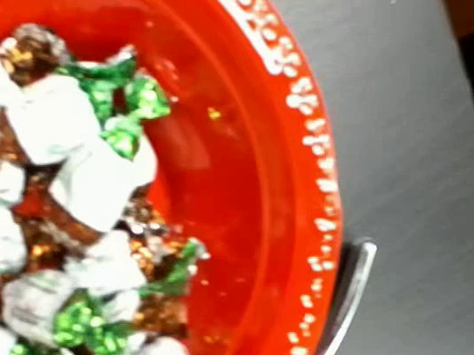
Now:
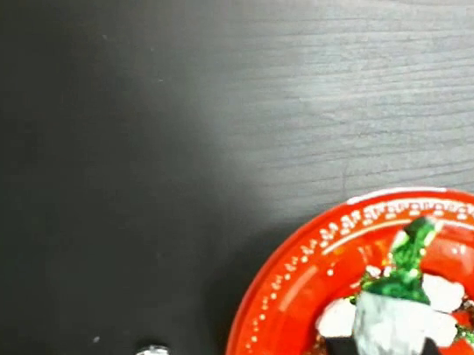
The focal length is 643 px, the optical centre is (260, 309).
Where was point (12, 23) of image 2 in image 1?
out of view
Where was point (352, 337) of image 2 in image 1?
moved
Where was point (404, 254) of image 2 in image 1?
moved
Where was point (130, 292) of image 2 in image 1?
out of view
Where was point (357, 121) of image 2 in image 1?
out of view
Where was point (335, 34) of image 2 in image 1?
out of view
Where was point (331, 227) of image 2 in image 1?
out of view
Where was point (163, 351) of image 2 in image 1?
out of view
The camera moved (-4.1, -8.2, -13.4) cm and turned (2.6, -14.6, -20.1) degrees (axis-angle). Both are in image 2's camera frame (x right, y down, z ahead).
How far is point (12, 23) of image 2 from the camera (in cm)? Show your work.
In image 1: out of view, so can't triangulate
Depth by eye ≈ 31.4 cm
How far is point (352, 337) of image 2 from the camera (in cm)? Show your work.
In image 1: it moved, so can't triangulate
Depth by eye ≈ 16.3 cm
